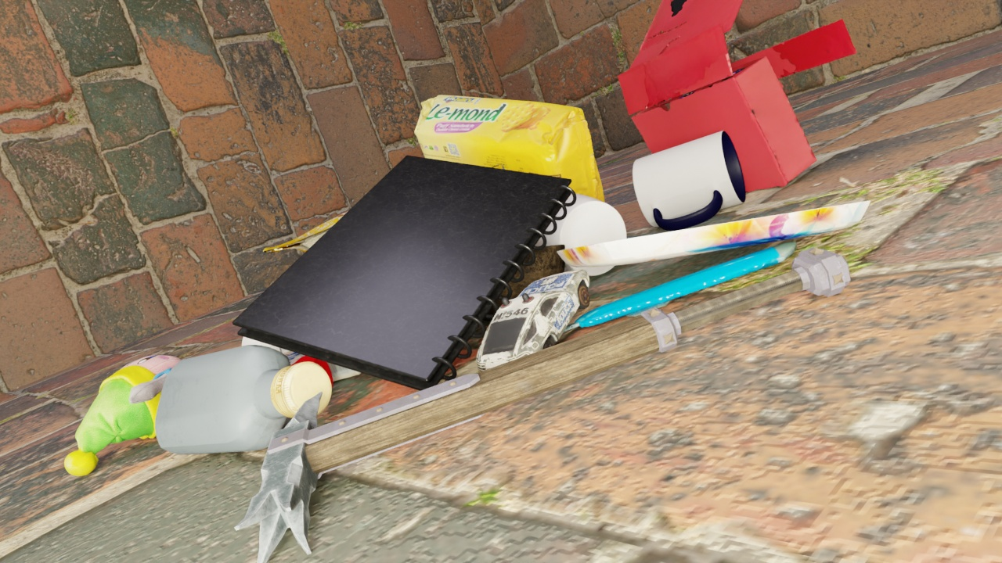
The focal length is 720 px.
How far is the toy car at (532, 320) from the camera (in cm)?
47.1
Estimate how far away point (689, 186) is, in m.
0.72
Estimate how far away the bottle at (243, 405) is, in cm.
50.1
